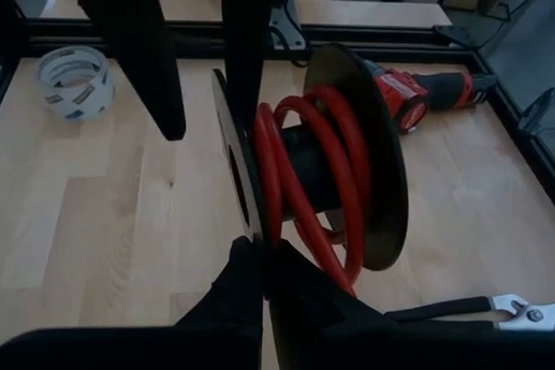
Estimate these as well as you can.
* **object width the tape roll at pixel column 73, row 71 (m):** 0.088
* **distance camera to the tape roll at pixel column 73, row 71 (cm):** 49.1
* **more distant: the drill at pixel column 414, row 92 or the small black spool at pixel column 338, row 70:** drill
